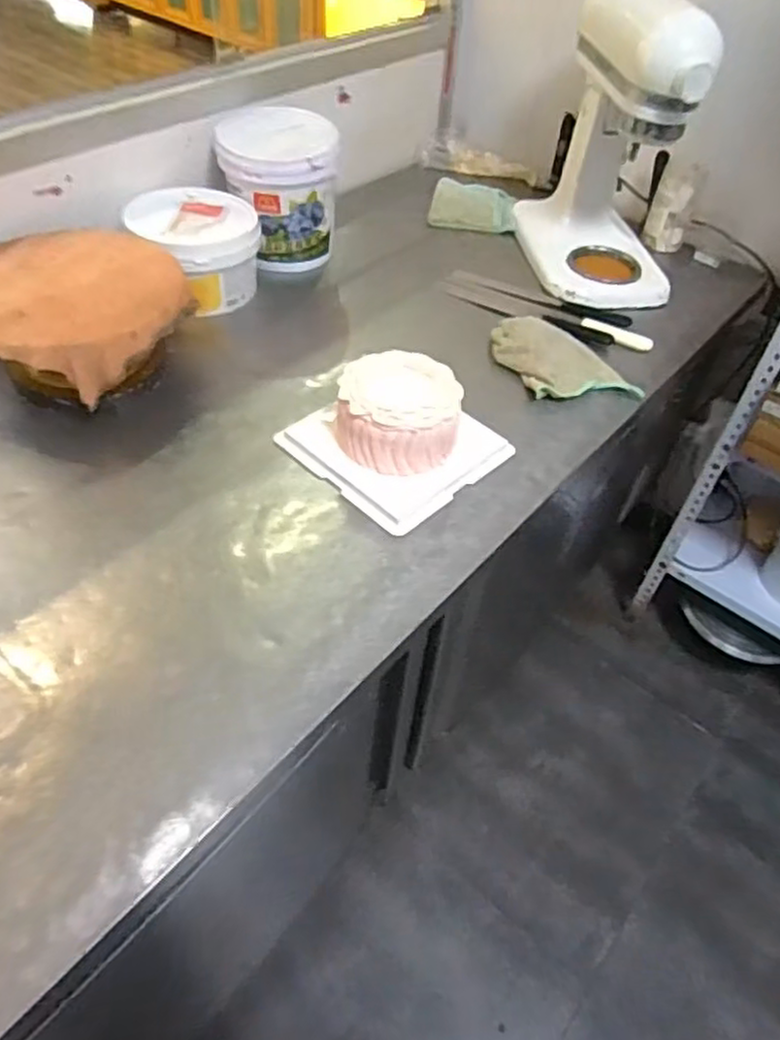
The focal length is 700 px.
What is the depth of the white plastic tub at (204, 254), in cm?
112.6
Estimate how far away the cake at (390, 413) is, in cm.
91.0
